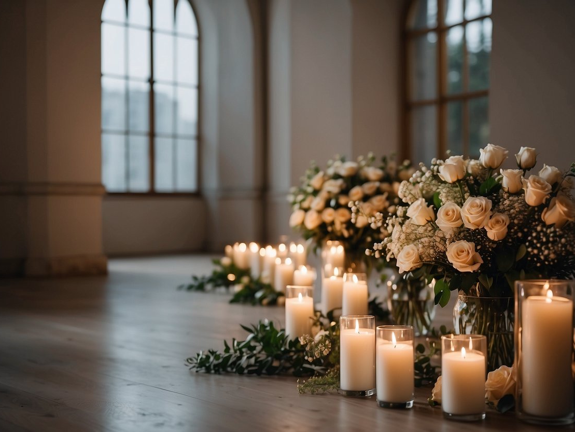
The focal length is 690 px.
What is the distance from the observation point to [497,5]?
4.69m

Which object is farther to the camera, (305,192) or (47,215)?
(47,215)

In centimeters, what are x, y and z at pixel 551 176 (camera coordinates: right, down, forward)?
(84, -12, 219)

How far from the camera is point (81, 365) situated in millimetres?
2985

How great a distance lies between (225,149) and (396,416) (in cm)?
898

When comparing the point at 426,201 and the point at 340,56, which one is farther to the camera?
the point at 340,56

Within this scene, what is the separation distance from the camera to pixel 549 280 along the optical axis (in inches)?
76.7

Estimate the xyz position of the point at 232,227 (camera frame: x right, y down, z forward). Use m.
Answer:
(-0.86, 0.17, 10.73)

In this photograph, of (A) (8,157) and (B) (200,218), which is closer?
(A) (8,157)

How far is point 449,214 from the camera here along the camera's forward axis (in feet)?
7.14

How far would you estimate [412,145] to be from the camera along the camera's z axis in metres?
9.68

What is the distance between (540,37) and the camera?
4.54 meters

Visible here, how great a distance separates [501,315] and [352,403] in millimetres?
578

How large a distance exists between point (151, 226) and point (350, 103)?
3.57 meters

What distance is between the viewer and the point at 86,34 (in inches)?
288

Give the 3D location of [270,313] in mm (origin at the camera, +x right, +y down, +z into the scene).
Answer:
(-115, 651, 4617)

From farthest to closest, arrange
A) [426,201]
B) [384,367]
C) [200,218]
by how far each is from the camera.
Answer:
[200,218] > [426,201] > [384,367]

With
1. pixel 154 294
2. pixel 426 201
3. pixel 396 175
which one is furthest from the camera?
pixel 154 294

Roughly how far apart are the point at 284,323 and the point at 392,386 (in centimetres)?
203

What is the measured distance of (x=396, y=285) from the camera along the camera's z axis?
3.42 metres

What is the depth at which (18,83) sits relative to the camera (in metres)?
6.94

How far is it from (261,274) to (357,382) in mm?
3109

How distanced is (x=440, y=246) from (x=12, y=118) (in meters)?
5.83
